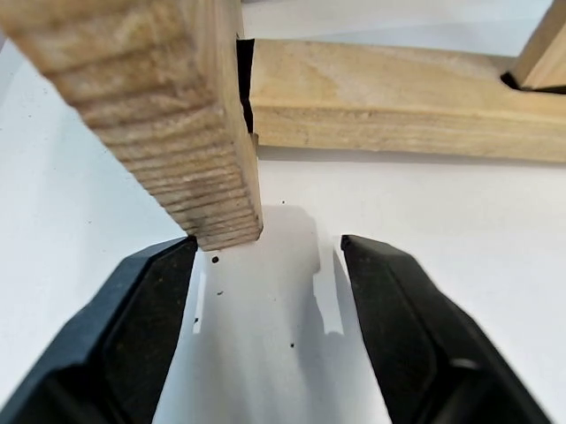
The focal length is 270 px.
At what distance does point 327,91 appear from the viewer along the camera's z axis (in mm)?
96

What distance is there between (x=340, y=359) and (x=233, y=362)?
1.50 inches

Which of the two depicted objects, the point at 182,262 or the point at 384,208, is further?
the point at 384,208

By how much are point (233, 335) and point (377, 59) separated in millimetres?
118

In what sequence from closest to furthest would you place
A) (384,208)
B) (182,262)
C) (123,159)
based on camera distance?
(123,159)
(182,262)
(384,208)

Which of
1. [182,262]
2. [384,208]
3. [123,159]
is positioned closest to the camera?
[123,159]

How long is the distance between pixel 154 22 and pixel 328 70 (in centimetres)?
7.5

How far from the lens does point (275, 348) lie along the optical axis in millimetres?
97

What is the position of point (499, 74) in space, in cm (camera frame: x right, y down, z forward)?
(8.6, -6.0, 10.4)

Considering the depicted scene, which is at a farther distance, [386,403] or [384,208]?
[384,208]

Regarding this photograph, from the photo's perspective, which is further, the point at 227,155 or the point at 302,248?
the point at 302,248

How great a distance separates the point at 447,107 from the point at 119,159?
10.7 cm

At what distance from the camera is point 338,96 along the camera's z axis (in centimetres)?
9.5

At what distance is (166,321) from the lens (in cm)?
7.5

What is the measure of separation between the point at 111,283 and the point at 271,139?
0.074 metres

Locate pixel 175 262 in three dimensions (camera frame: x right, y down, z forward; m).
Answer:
(-0.031, 0.011, 0.082)

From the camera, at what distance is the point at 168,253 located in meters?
0.078

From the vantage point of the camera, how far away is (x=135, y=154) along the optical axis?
6.1cm

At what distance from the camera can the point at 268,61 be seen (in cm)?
9.9

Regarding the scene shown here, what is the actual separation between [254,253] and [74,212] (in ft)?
0.277

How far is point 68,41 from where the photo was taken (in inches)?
1.64

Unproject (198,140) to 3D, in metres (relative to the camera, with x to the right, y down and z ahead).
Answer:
(-0.018, -0.019, 0.060)

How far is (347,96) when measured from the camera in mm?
95
